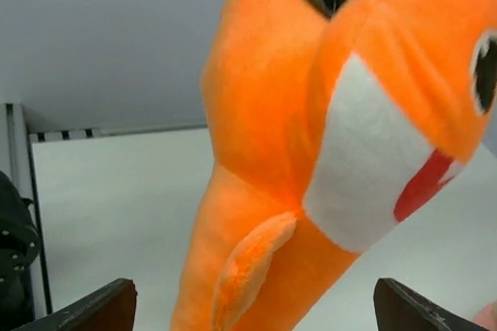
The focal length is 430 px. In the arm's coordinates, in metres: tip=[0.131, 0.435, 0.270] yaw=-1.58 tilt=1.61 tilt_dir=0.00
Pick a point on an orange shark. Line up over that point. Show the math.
Orange shark: at (344, 118)
Where the gripper would land: (255, 287)
Error right in the picture ≈ 0.013 m
Error up in the picture ≈ 0.017 m
Picture right, in the arm's axes = (cos(yaw), sin(yaw)) = (cos(-1.58), sin(-1.58)) = (-0.009, -1.000)
Picture up, in the arm's axes = (-sin(yaw), cos(yaw)) = (1.000, -0.009)
Move = error right * picture right + error up * picture up = 0.013 * (-0.009, -1.000) + 0.017 * (1.000, -0.009) = (0.017, -0.013) m
Goal = tip + move = (0.131, 0.435) + (0.017, -0.013) = (0.148, 0.422) m
Distance to move = sqrt(0.017^2 + (-0.013)^2) = 0.021 m
Lined up before moving (within 0.02 m)? 0.021 >= 0.02, so no
